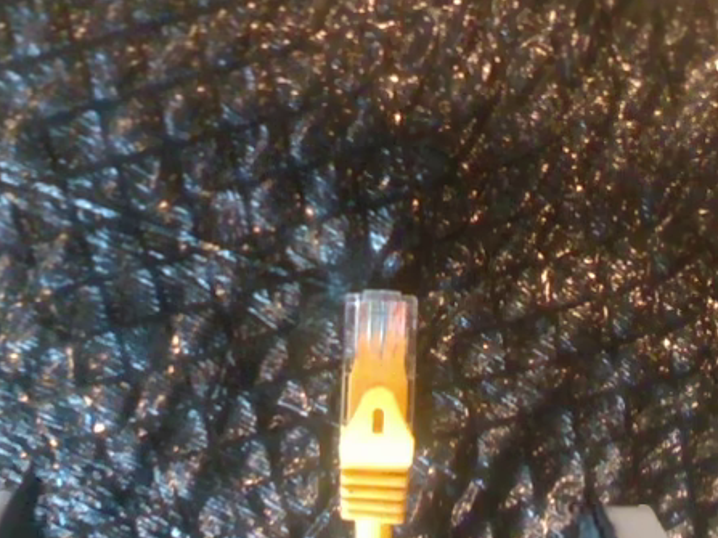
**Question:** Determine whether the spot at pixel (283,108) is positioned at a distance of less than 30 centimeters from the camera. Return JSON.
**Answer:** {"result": true}

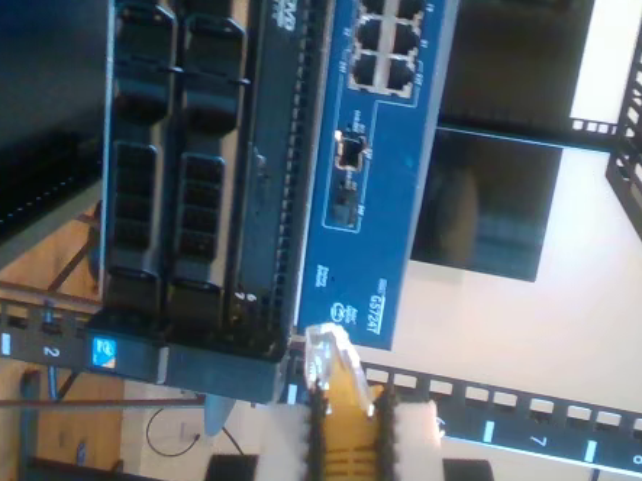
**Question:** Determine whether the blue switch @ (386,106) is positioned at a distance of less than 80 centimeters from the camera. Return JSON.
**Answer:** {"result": true}

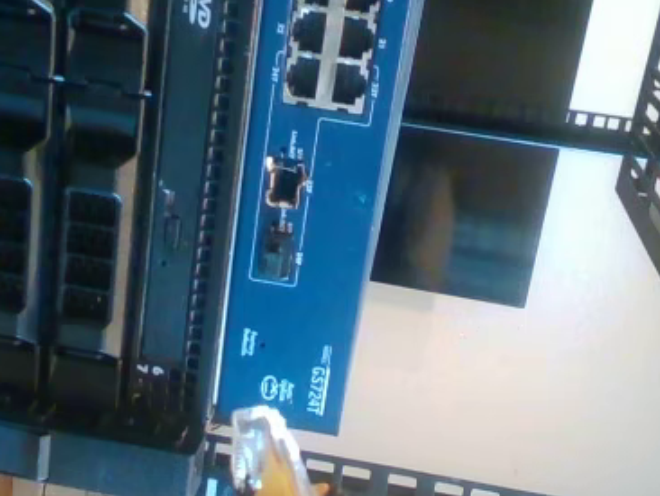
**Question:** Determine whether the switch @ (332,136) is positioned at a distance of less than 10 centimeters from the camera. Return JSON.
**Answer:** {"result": false}

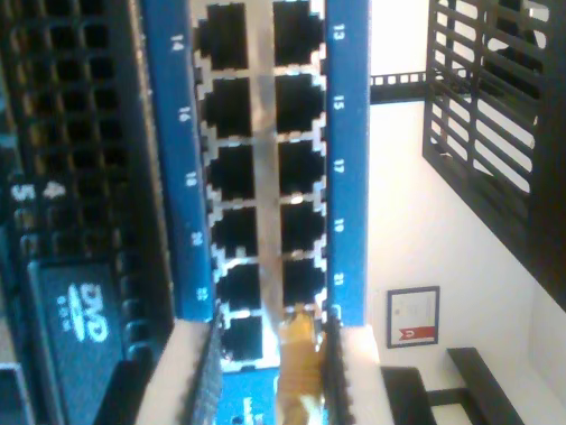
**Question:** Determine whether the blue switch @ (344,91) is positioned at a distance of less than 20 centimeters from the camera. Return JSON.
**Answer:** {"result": true}

